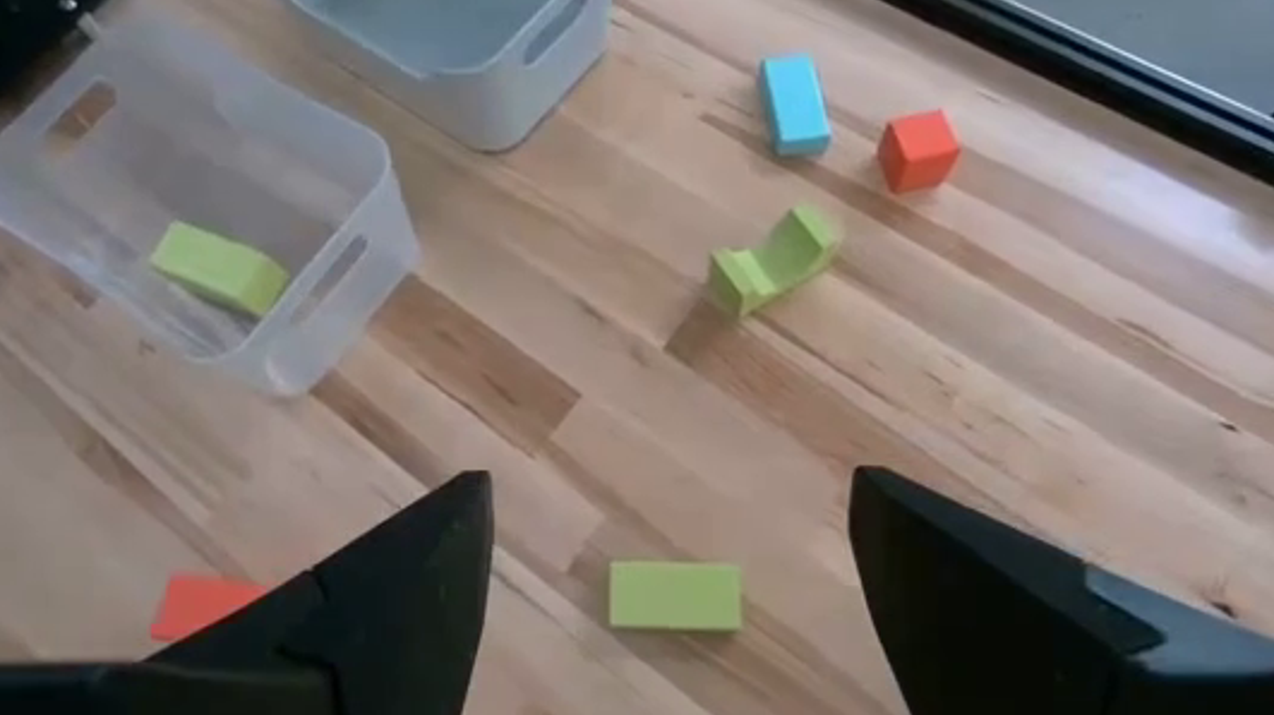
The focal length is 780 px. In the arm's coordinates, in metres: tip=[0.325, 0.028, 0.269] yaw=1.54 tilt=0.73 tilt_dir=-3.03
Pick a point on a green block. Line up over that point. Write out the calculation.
Green block: at (677, 598)
Spot straight below the gripper: (705, 610)
Error right in the picture ~ -0.012 m
Error up in the picture ~ 0.006 m
Picture right, in the arm's axes = (cos(yaw), sin(yaw)) = (cos(1.54), sin(1.54)) = (0.031, 1.000)
Picture up, in the arm's axes = (-sin(yaw), cos(yaw)) = (-1.000, 0.031)
Move = error right * picture right + error up * picture up = -0.012 * (0.031, 1.000) + 0.006 * (-1.000, 0.031) = (-0.006, -0.012) m
New position = tip + move = (0.325, 0.028) + (-0.006, -0.012) = (0.319, 0.016) m
Distance to move = sqrt((-0.006)**2 + (-0.012)**2) = 0.013 m
Lined up before the move (within 0.02 m)? 0.013 < 0.02, so yes
